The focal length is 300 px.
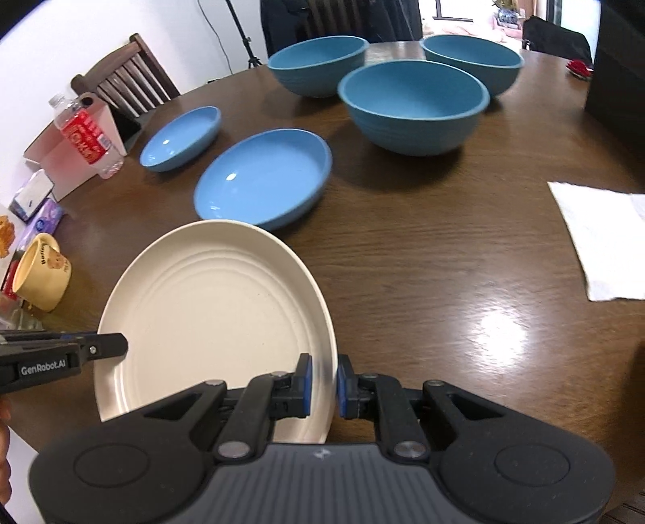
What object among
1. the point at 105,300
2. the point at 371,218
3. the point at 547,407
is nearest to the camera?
the point at 547,407

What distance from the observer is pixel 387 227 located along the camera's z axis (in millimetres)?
255

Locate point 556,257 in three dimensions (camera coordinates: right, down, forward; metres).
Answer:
(0.206, -0.030, 0.205)

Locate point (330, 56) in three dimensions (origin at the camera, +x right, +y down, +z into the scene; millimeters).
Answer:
(13, -390, 384)

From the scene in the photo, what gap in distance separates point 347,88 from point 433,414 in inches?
12.31

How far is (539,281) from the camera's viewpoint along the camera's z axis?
0.662 feet

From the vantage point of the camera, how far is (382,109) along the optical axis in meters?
0.301

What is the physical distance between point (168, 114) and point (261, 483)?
73.2 centimetres

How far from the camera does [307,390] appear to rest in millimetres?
103

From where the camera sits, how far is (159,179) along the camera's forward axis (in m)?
0.388

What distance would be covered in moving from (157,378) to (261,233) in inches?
4.84

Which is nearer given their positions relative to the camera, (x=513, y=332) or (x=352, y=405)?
(x=352, y=405)

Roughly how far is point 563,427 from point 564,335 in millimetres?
72

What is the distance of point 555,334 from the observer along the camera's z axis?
0.181 m

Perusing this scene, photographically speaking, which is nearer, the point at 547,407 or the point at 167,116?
the point at 547,407

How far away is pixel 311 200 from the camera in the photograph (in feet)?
0.835

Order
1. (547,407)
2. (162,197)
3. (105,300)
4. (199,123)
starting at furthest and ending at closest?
(199,123), (162,197), (105,300), (547,407)

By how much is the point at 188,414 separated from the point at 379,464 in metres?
0.049

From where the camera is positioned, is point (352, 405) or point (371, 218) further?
point (371, 218)

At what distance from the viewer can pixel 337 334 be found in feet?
0.734

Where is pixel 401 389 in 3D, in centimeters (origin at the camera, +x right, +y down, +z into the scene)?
(2.5, 3.1, 8.9)

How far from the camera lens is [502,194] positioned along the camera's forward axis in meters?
0.245

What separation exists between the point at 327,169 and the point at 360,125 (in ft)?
0.195
